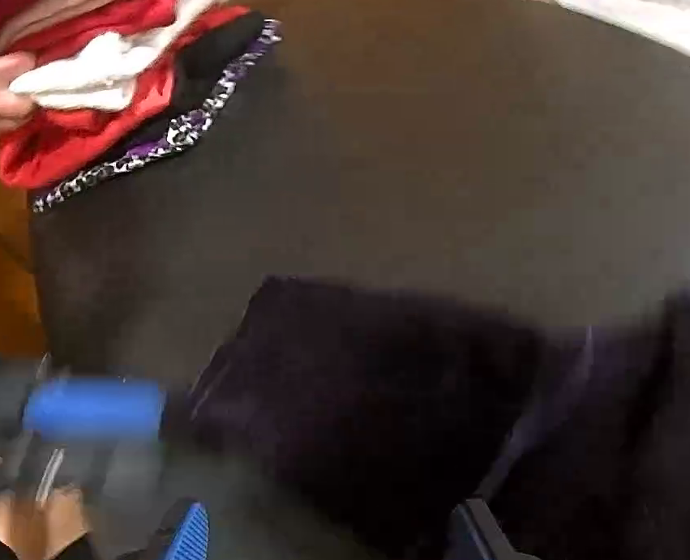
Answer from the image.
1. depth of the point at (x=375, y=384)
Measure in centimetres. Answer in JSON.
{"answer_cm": 21.3}
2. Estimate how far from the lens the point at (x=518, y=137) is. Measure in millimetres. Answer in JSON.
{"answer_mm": 290}
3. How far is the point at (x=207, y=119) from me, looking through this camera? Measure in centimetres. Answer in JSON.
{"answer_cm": 42.4}
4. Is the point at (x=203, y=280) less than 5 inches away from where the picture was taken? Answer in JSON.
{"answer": false}
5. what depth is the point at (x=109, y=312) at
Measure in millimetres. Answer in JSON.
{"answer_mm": 310}
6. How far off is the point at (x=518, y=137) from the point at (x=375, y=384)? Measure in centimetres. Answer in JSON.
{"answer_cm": 18.2}
